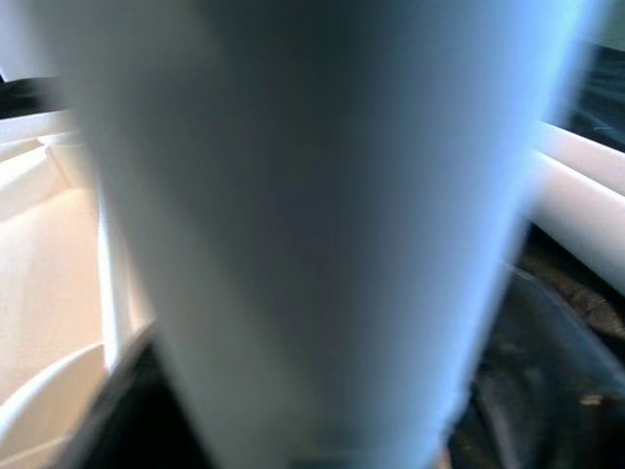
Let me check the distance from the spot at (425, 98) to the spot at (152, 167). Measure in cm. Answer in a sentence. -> The distance from the spot at (425, 98) to the spot at (152, 167) is 4 centimetres.
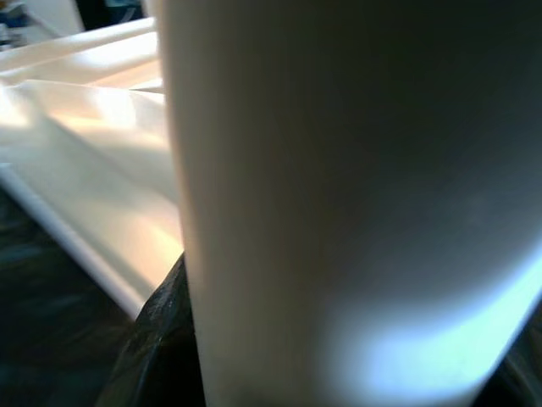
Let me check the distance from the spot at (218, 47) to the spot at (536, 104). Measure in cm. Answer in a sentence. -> The distance from the spot at (218, 47) to the spot at (536, 104) is 4 centimetres.
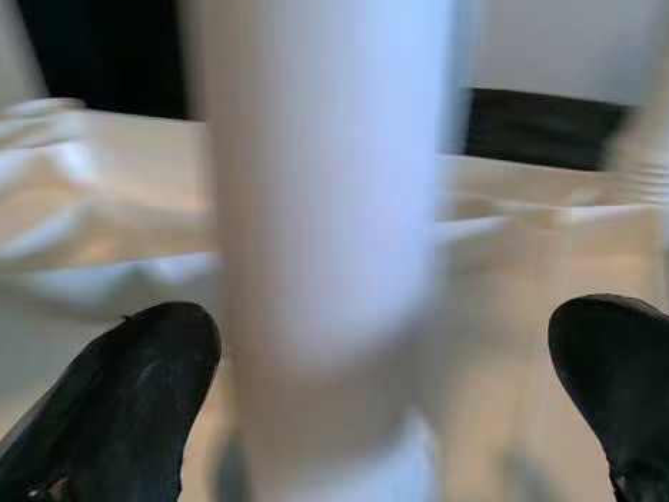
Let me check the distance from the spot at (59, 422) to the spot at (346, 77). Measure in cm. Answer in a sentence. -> The distance from the spot at (59, 422) to the spot at (346, 77) is 5 centimetres.
